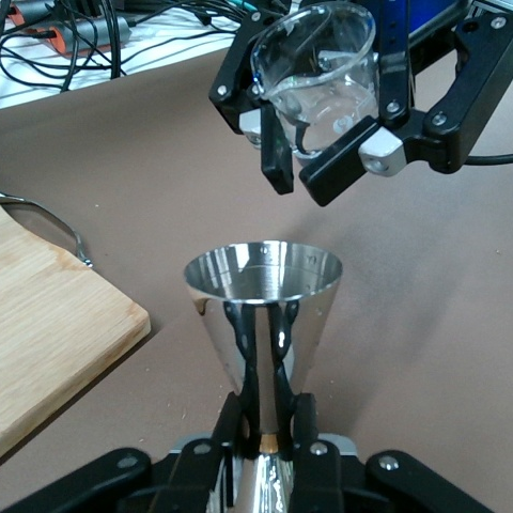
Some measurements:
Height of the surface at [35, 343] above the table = 0.018 metres.
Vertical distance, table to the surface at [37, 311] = 0.018 metres.
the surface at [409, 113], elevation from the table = 0.159 metres.
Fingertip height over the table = 0.073 metres.
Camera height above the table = 0.233 metres.
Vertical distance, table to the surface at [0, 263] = 0.018 metres.
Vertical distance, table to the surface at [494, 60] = 0.183 metres.
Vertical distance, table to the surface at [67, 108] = 0.000 metres.
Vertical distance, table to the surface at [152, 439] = 0.000 metres.
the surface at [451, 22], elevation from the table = 0.187 metres.
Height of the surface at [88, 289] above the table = 0.019 metres.
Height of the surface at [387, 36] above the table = 0.179 metres.
